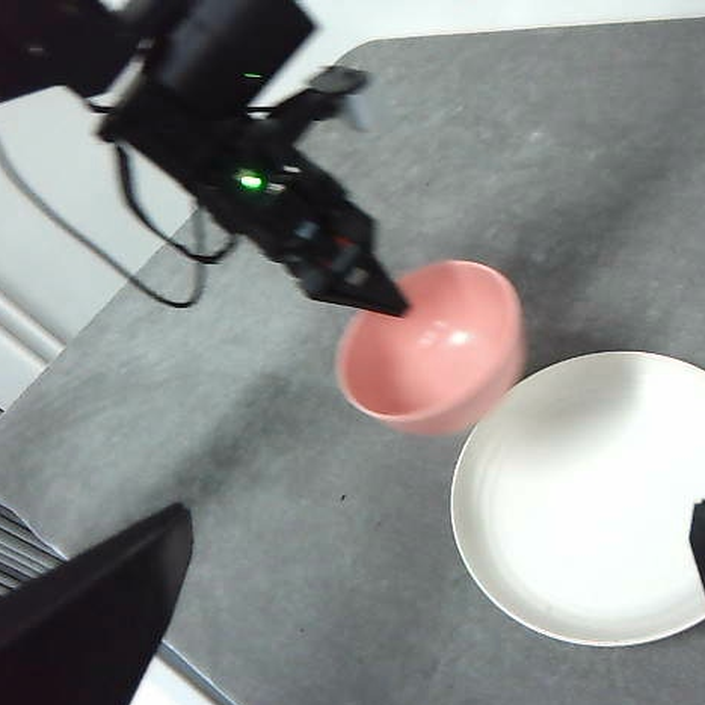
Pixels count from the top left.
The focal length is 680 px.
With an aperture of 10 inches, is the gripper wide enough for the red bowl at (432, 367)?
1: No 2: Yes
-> 2
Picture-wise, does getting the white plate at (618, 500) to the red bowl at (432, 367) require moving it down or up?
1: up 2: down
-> 1
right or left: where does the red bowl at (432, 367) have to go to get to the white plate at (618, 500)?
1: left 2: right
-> 2
